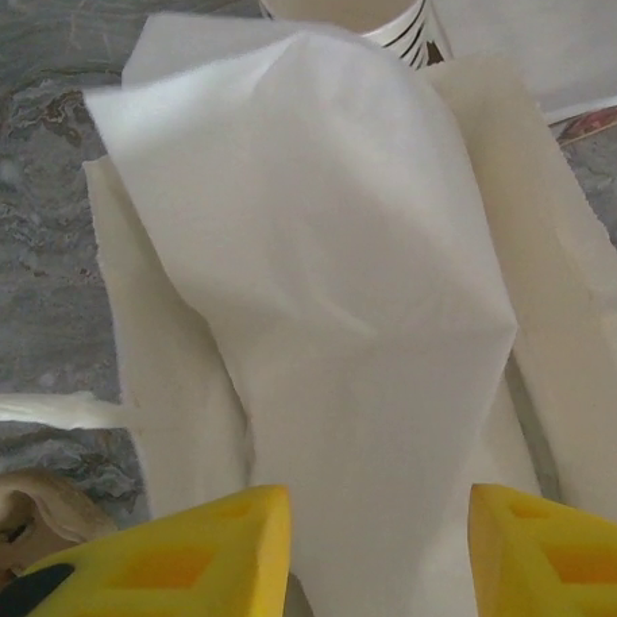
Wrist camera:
Looking at the gripper, is the white paper bag near column 297, row 173 off to its left or its right? Answer in JSON. Answer: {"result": "left"}
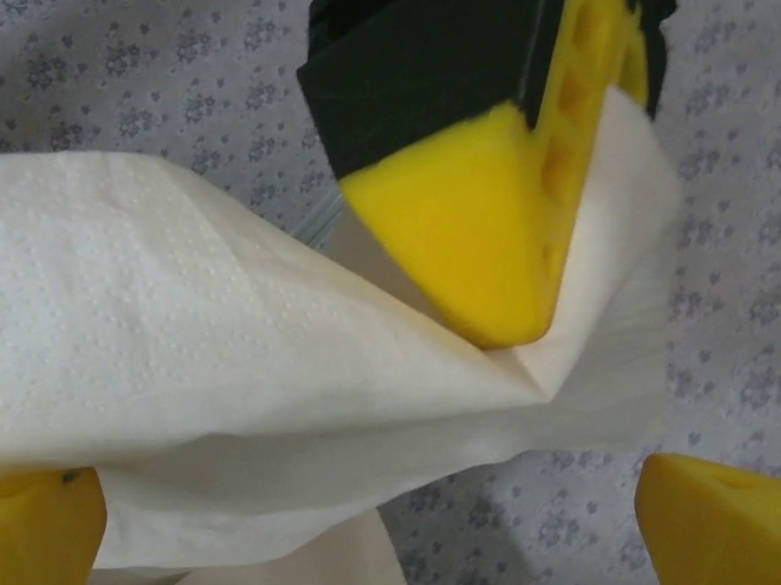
Looking at the gripper, is the white napkin near column 272, row 366 off to its left or its right? Answer in JSON. Answer: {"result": "left"}
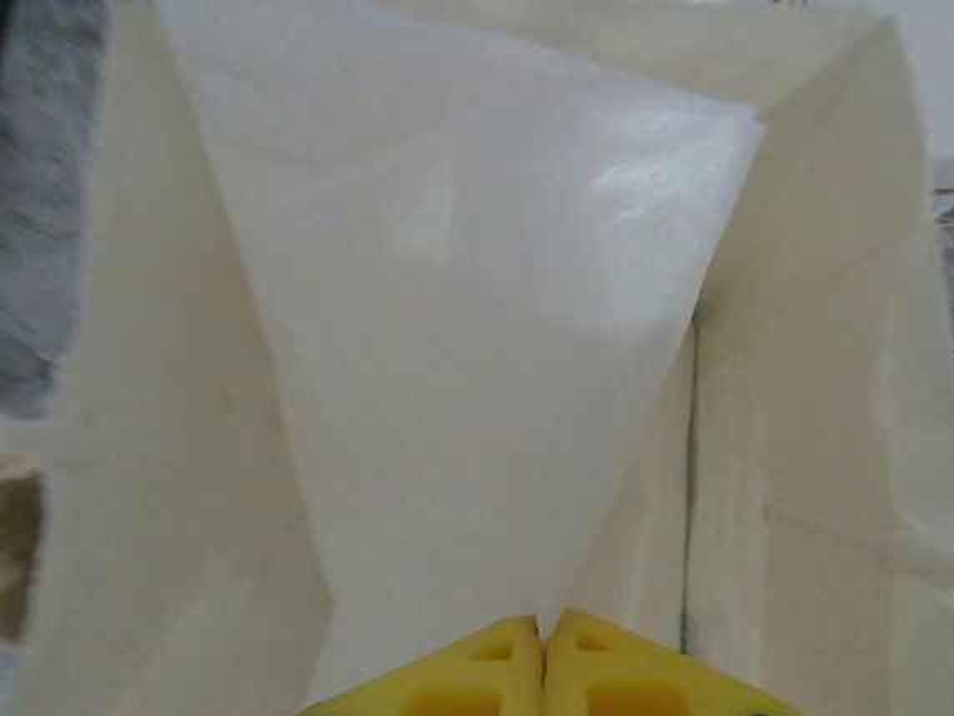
Looking at the gripper, is the box near column 806, row 441 off to its left or its right? Answer in JSON. Answer: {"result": "right"}
